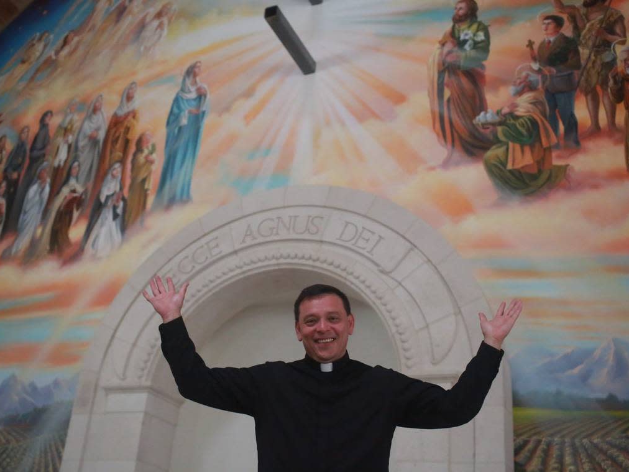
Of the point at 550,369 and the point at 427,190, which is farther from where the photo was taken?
the point at 427,190

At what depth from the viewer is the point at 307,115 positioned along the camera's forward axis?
6708 millimetres

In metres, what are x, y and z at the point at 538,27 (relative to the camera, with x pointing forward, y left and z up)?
(5.86, -1.80, 1.67)

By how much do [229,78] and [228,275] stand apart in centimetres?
225

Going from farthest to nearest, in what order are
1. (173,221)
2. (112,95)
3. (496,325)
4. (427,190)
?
(112,95), (173,221), (427,190), (496,325)

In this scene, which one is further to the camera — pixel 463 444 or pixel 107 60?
pixel 107 60

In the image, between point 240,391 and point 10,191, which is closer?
point 240,391

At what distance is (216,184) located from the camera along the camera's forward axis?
6779mm

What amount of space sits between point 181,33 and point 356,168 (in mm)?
3099

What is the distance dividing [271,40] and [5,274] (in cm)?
369

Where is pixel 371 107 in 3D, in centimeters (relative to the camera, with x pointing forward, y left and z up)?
(642, -50, 113)

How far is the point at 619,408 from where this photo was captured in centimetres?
450

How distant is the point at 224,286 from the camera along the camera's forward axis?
20.4 feet

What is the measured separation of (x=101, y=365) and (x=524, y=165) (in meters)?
3.89

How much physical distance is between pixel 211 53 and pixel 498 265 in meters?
4.02

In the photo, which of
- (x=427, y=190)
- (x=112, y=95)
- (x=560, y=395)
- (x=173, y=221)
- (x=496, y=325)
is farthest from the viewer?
(x=112, y=95)

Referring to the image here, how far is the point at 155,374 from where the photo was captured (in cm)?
614

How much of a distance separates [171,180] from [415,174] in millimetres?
2482

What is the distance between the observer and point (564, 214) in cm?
517

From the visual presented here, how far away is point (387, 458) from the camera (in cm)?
231

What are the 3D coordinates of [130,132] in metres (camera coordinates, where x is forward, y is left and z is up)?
(7.65, 1.92, 1.08)

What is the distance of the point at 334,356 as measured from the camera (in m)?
2.40

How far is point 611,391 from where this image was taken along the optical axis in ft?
15.0
